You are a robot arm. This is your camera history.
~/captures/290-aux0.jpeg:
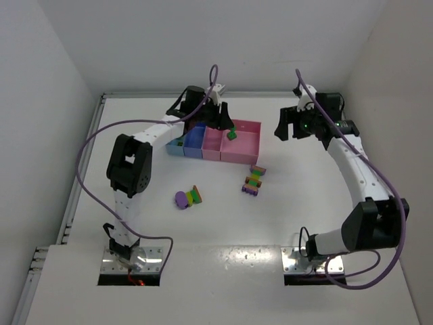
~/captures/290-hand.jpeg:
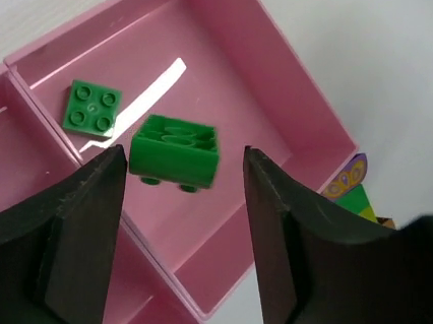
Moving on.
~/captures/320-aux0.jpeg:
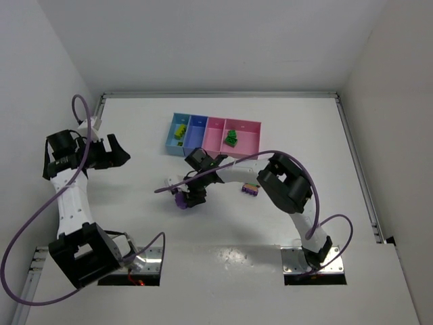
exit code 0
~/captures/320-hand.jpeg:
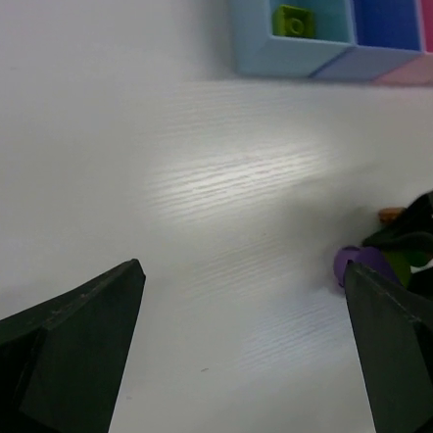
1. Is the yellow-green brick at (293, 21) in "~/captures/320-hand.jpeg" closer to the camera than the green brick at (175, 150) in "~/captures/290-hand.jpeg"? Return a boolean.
False
